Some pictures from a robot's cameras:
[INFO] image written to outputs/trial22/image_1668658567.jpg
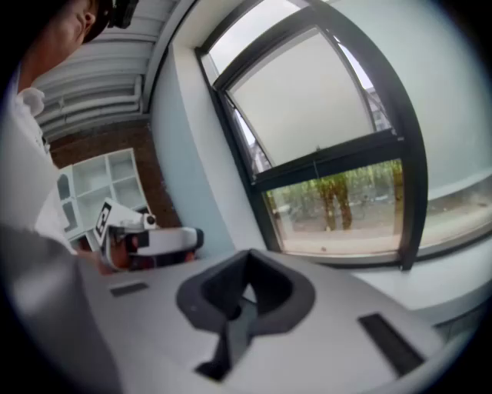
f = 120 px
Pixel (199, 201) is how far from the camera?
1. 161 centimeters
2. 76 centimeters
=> 2
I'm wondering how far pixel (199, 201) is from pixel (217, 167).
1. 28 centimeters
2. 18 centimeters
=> 1
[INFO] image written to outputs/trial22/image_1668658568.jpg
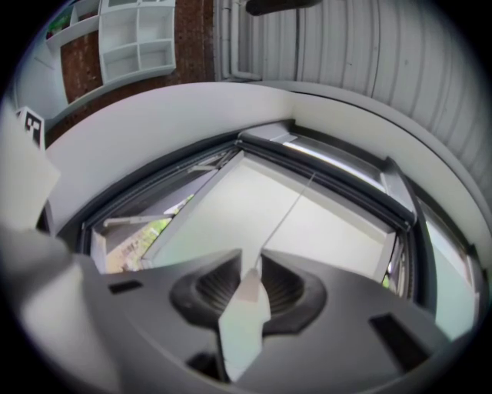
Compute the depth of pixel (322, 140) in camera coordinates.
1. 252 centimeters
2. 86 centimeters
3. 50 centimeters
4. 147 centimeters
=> 2
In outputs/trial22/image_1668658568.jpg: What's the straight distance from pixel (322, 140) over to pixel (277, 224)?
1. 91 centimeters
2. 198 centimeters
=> 1
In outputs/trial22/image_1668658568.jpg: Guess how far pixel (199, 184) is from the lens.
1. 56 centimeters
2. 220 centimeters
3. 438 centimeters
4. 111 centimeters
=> 1
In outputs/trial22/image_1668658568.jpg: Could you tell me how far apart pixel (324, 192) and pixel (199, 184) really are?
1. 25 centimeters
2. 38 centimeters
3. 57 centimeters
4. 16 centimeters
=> 3
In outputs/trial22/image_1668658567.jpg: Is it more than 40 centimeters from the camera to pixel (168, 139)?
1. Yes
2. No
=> 1
